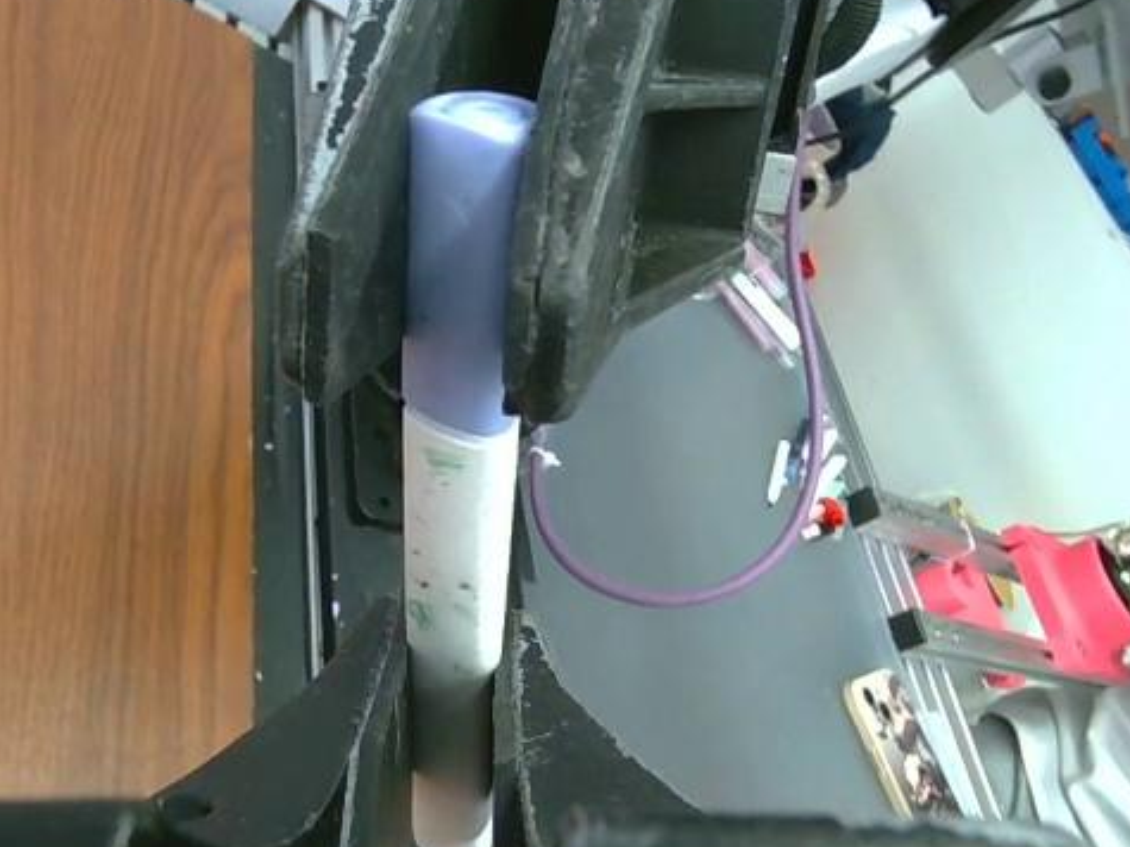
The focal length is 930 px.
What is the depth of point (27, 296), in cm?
39.1
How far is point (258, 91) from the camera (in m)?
0.562
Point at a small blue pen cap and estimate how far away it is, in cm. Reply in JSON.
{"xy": [469, 139], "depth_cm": 7.6}
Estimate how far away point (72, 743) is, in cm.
31.9
